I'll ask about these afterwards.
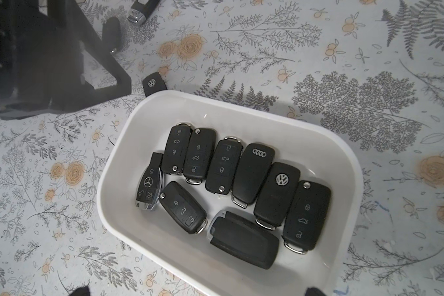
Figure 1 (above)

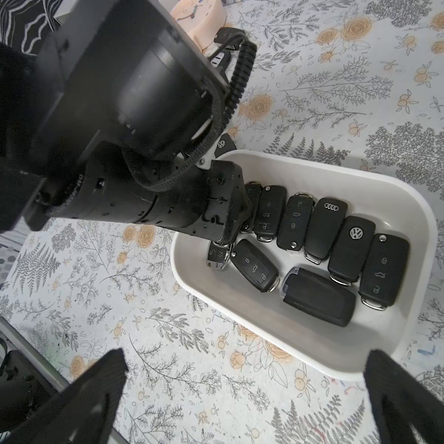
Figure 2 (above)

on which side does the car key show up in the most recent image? Right.
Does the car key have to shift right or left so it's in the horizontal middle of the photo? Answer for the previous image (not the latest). Left.
